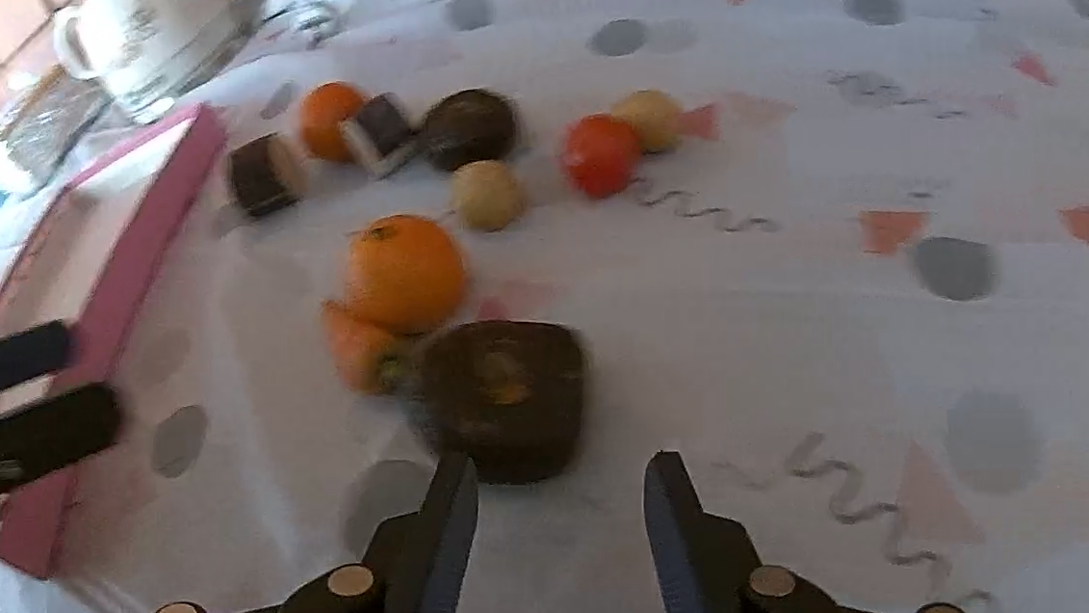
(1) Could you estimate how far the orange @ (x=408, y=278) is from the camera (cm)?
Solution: ~17.8 cm
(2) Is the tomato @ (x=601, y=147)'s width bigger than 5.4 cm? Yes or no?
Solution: no
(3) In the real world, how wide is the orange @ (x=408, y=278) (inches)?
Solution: ~1.5 in
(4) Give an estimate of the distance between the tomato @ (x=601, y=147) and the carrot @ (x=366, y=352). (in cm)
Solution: ~10.5 cm
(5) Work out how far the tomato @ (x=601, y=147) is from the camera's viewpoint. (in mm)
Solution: ~202 mm
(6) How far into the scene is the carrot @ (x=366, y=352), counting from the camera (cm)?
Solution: ~17.0 cm
